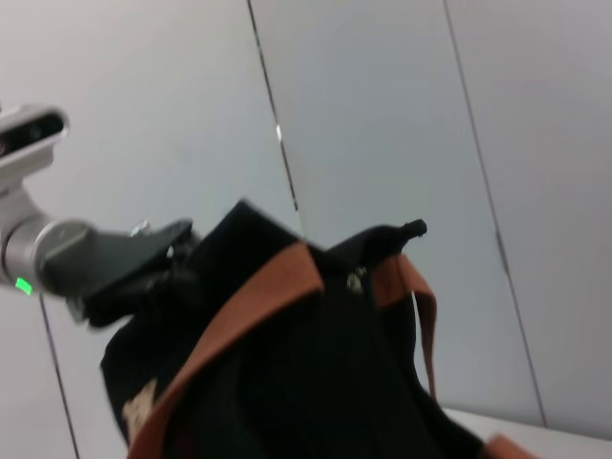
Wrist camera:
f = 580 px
Looking through the camera, the point at (566, 62) is about 54.3 cm away.
The estimated distance from the point at (568, 285) to the point at (228, 88) is 61.1 cm.
distance from the point at (590, 104) to the point at (566, 62) is roughly 4.7 cm
The point at (186, 74) is at a depth of 92.2 cm.
The range from the camera to the point at (566, 180) is 55.9 cm.
Comparing how far the point at (228, 88) and the point at (590, 104) are from the camera, the nearer is the point at (590, 104).
Taking depth into account, the point at (566, 180) and the point at (186, 74) are 60.6 cm apart.
